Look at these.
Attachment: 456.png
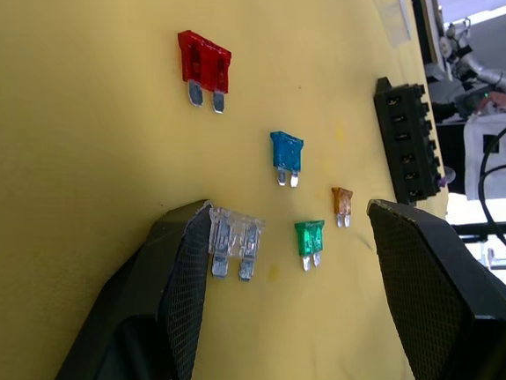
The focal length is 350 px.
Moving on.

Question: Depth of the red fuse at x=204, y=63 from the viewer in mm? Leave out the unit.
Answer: 102

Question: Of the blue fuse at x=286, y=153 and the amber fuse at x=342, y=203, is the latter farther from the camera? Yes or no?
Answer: yes

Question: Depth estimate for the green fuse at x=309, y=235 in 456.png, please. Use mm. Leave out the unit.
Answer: 140

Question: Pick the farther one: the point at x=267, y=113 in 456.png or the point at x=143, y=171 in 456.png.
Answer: point at x=267, y=113 in 456.png

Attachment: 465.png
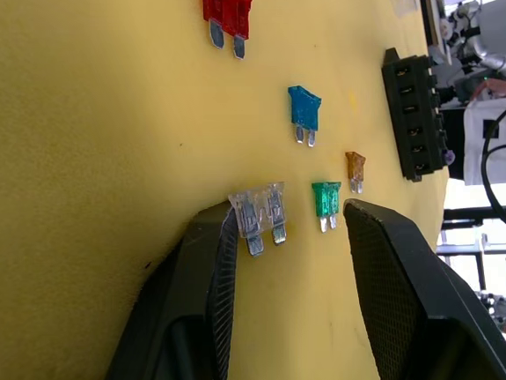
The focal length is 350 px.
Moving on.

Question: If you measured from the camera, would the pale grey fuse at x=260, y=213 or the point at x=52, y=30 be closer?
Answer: point at x=52, y=30

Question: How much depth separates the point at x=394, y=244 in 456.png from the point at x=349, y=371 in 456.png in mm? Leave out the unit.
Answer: 73

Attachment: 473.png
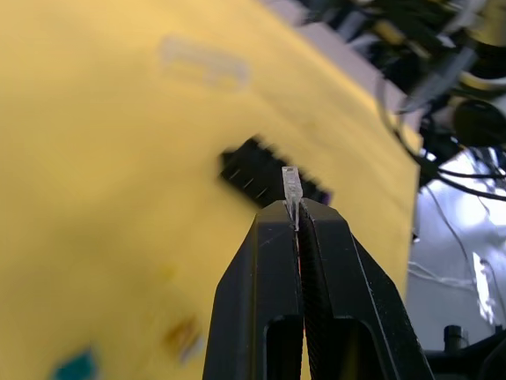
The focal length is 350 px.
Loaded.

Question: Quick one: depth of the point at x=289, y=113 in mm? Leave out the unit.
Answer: 416

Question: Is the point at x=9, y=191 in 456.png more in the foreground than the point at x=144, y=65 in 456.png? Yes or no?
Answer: yes

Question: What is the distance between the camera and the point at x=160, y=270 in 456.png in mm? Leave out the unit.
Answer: 61

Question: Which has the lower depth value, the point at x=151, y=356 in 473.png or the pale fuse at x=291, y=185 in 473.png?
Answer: pale fuse at x=291, y=185 in 473.png

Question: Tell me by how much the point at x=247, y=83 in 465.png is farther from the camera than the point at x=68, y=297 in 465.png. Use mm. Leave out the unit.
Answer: 48

